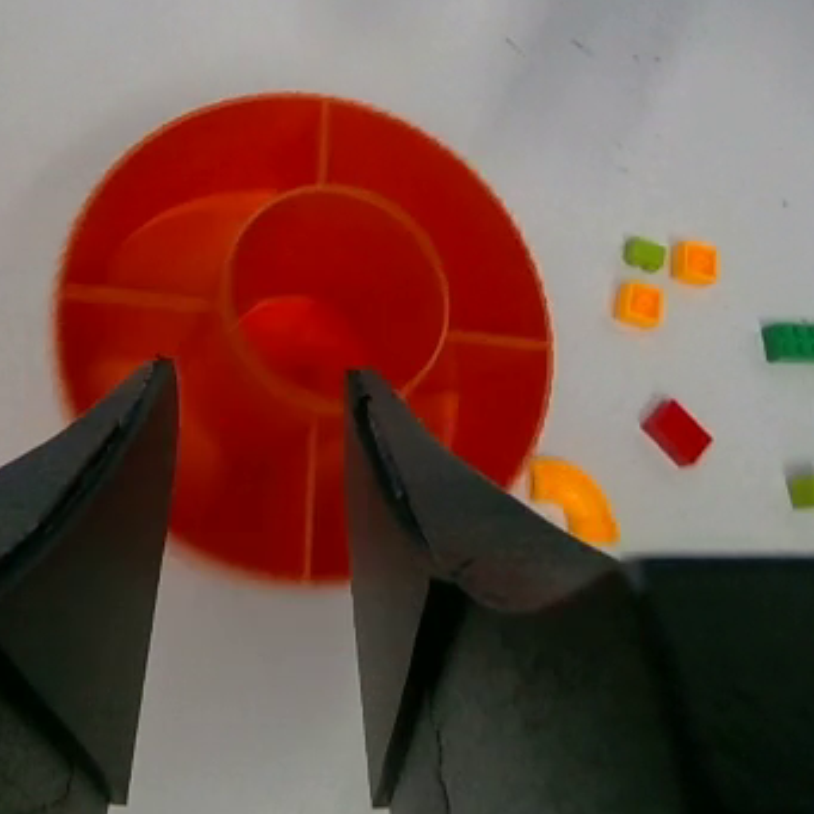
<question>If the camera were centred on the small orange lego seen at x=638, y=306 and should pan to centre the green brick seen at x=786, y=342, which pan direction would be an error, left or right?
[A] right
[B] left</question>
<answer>B</answer>
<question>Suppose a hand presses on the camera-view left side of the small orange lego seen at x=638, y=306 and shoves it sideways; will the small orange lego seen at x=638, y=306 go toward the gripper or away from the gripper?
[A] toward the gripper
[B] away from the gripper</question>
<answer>B</answer>
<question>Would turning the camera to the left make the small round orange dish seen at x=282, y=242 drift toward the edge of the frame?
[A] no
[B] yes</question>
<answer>A</answer>
